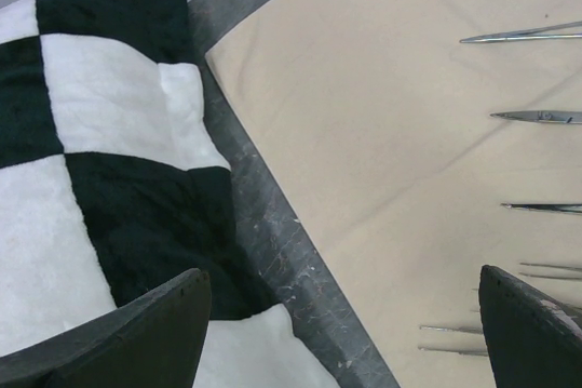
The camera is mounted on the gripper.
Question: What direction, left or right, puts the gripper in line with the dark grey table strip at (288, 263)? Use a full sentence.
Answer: To line up with the dark grey table strip at (288, 263), the gripper must shift left.

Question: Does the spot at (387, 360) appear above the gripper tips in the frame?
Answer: No.

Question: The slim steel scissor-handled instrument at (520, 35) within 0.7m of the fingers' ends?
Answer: yes

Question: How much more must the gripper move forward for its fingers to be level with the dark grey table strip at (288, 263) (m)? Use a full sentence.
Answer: The forward distance from the fingertips along the approach axis to the dark grey table strip at (288, 263) is 0.169m.

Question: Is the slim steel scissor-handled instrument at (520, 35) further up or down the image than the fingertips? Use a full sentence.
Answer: In the image, the slim steel scissor-handled instrument at (520, 35) appears further up.

